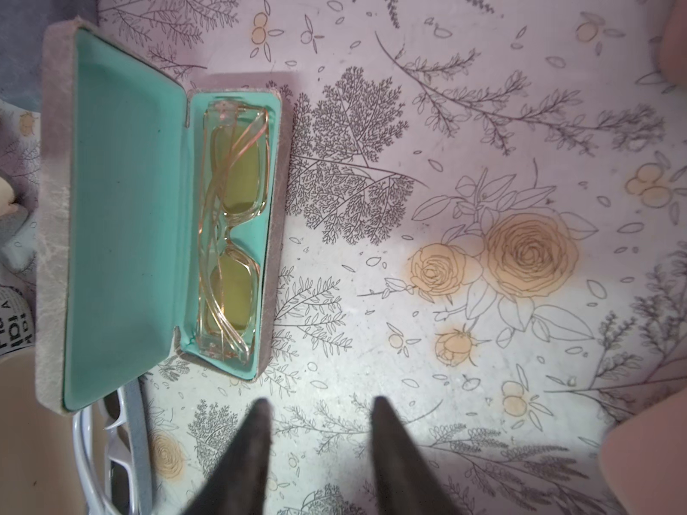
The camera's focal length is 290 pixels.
Seen from the camera, point (425, 468) lies at a depth of 70 millimeters.
In the real scene, point (137, 473) and point (653, 128) are separated by 372 millimeters, point to point.
From the lens, point (547, 88) is about 145 millimeters away.
From the lens, point (653, 128) is about 141 millimeters away.
The z-distance from the camera to point (158, 395) is 205 millimeters.
